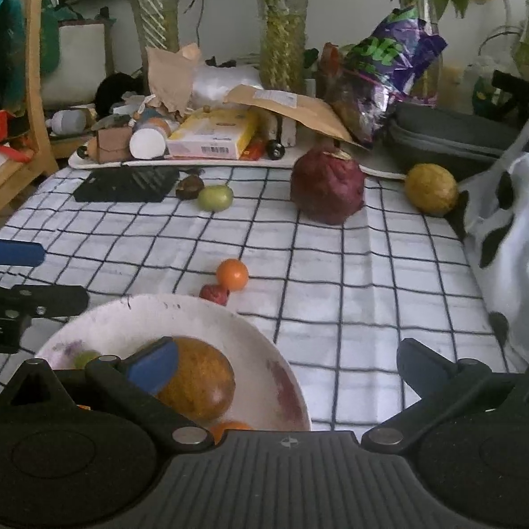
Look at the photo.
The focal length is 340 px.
The small orange fruit at (232, 274) — how wide is it in reality, in inches?
1.1
Tell me: the green fruit at (217, 197) or the small orange fruit at (232, 274), which is nearer the camera?
small orange fruit
